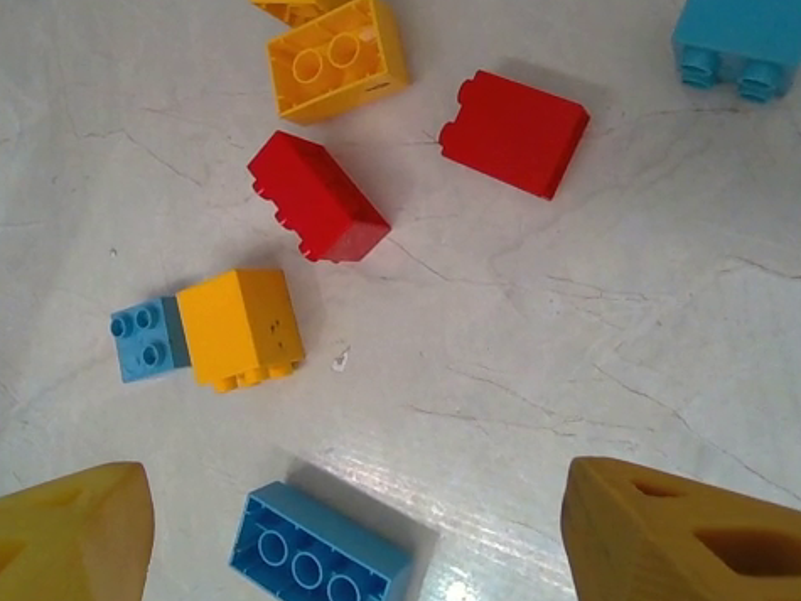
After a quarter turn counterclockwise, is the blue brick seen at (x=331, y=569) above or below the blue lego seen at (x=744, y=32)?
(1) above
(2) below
(2) below
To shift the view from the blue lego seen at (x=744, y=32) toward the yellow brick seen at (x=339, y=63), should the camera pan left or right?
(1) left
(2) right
(1) left
